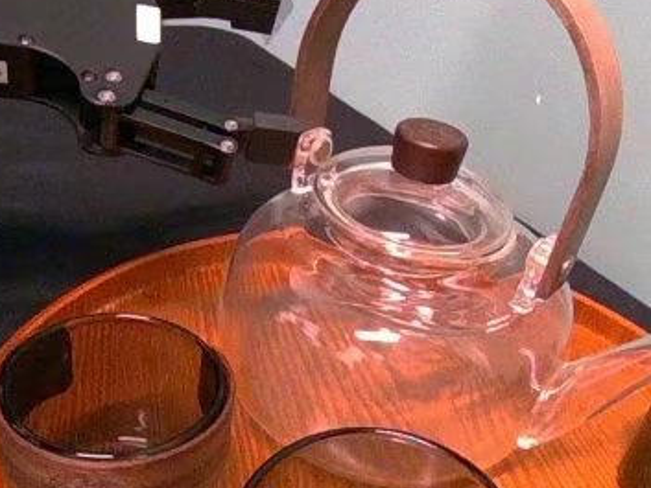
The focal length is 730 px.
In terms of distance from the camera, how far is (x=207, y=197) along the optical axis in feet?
1.528

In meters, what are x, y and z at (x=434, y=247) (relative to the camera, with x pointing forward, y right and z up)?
(0.254, 0.038, -0.002)

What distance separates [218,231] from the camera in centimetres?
43.2

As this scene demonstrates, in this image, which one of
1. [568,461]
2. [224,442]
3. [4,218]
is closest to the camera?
[224,442]

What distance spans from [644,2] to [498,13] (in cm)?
11.5

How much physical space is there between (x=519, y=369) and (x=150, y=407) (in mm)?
134

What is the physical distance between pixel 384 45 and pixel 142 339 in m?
0.442

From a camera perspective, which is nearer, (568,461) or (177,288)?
(568,461)

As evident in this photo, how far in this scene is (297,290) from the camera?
260mm

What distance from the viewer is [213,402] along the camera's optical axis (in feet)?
0.763

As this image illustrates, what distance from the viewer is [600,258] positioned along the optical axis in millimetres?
471

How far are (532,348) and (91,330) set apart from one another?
0.153 m

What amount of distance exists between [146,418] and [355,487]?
10.6 centimetres

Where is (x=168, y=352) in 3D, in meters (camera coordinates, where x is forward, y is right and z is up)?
(0.250, -0.054, -0.038)

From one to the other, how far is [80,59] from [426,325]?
15.0 cm

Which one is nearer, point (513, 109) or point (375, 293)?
point (375, 293)

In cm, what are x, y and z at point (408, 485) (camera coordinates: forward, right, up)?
(18.7, 2.2, -6.4)

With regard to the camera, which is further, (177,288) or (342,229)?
(177,288)

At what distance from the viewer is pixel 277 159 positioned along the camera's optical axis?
283 mm

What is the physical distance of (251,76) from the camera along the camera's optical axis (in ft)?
2.322

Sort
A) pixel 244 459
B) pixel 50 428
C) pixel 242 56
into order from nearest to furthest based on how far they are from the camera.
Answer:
pixel 50 428
pixel 244 459
pixel 242 56

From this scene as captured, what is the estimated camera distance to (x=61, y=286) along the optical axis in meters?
0.360

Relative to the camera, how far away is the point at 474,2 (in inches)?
21.03
